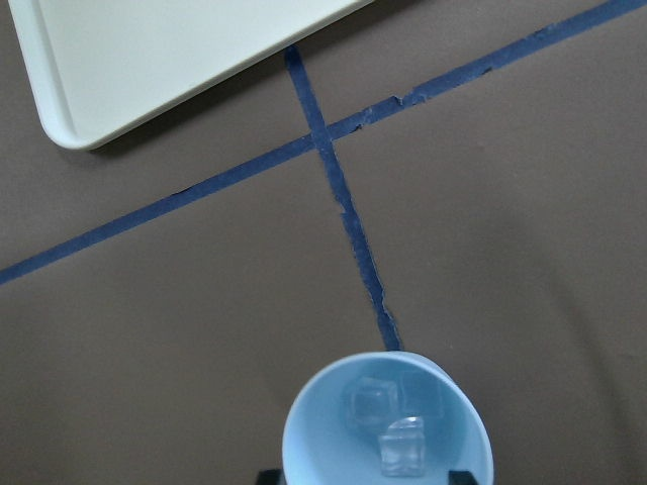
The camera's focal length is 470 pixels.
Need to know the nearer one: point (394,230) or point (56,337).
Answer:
point (394,230)
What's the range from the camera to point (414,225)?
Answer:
about 256 mm
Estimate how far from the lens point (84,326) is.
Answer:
about 309 mm
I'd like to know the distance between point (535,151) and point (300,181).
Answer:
about 128 mm
